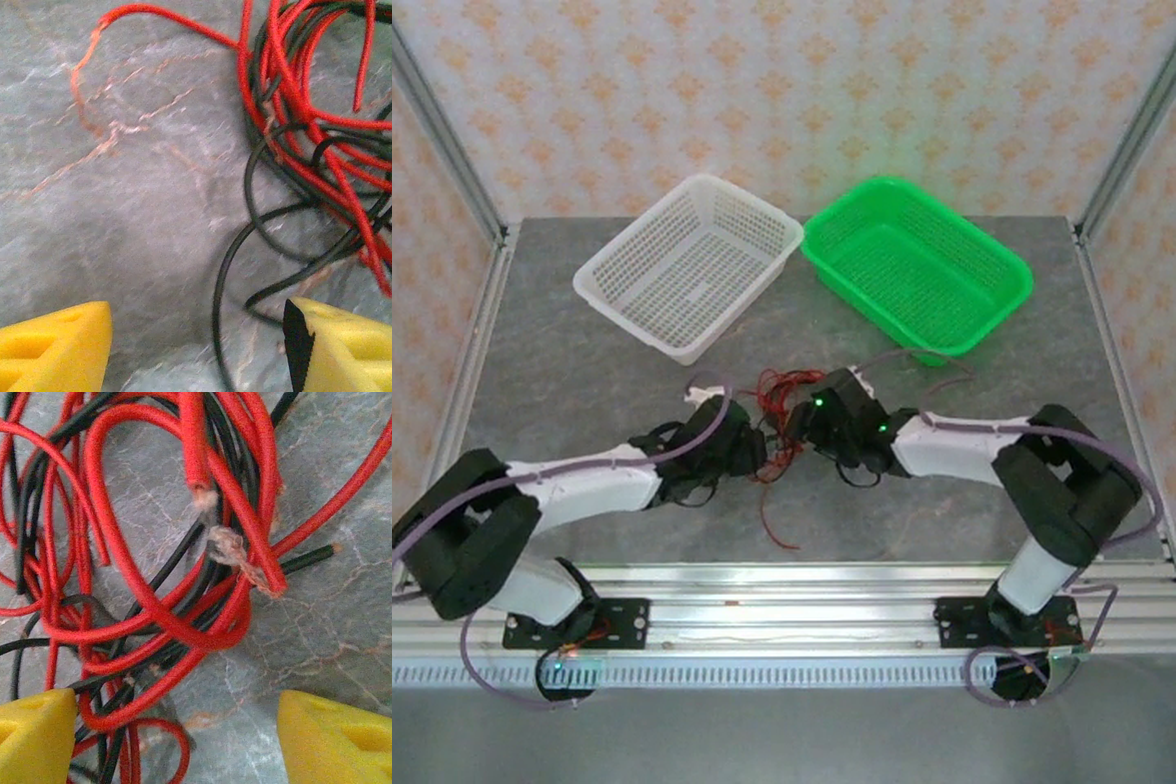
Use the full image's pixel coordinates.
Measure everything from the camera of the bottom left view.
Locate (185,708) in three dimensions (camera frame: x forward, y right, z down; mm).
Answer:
(116, -4, 44)

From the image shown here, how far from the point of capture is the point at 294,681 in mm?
96

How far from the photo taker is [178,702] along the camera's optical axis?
11.7cm

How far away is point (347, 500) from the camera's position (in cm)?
8.3

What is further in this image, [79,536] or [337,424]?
[79,536]

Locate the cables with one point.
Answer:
(133,547)

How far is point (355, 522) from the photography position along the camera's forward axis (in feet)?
0.28

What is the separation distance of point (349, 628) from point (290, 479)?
4.4 cm

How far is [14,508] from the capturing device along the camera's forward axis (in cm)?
12.2

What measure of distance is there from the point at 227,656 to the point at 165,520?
5.1 centimetres

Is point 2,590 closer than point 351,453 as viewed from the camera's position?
No

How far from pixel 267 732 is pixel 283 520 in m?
0.07

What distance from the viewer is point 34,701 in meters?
0.08

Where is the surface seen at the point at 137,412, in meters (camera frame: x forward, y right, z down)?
(0.073, -0.014, -0.041)

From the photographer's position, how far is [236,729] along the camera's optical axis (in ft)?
0.35

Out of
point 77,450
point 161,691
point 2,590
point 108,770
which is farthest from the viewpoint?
point 2,590

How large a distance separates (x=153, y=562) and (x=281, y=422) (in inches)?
2.41

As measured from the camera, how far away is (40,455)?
11.0cm
